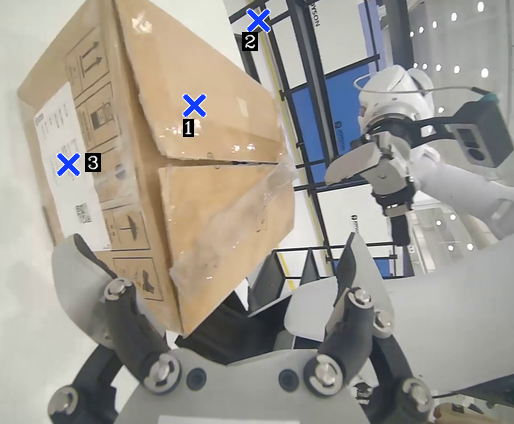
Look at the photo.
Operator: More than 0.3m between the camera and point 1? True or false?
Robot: False.
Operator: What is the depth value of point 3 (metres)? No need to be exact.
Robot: 0.17
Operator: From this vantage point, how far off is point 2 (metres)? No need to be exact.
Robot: 2.51
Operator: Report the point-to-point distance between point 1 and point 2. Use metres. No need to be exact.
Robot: 3.13
